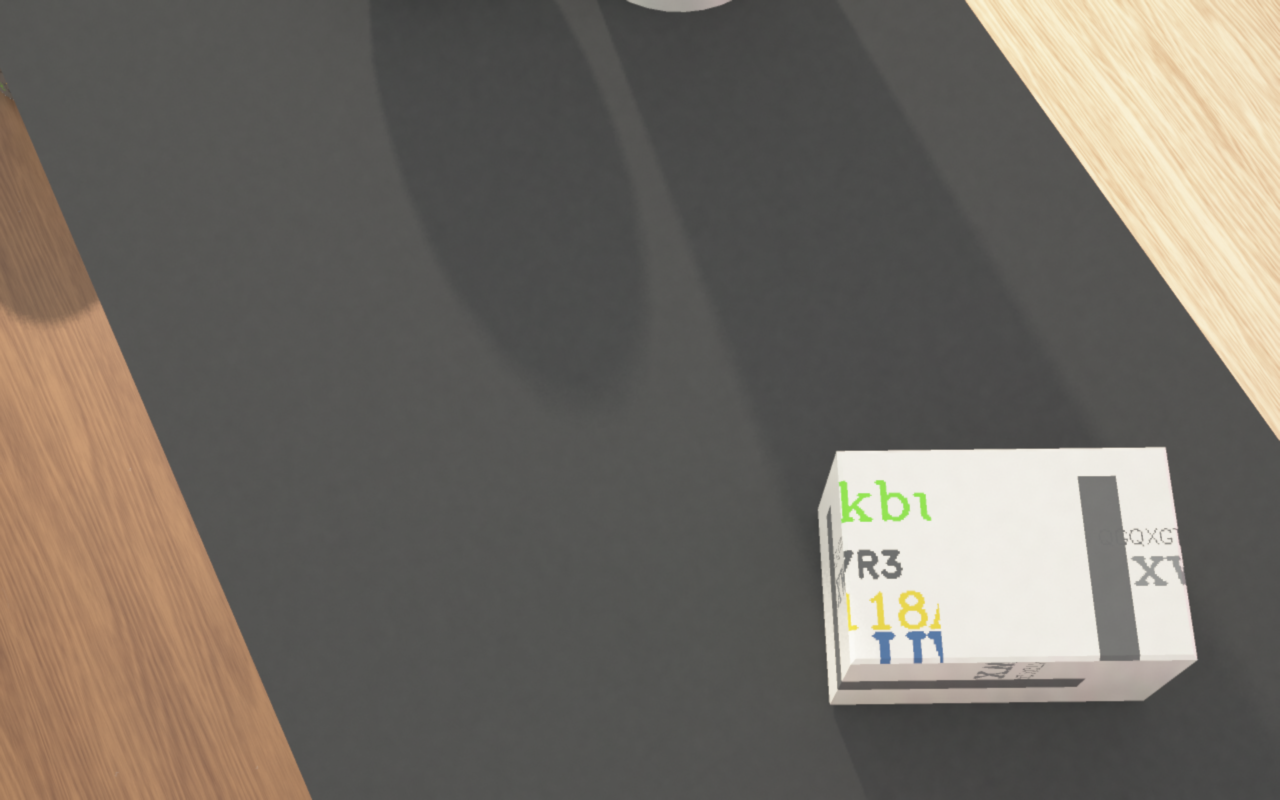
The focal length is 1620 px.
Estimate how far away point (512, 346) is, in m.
0.34
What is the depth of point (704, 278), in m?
0.35
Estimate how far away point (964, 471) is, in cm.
29.6
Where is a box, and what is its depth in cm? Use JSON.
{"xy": [1002, 576], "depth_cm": 28.8}
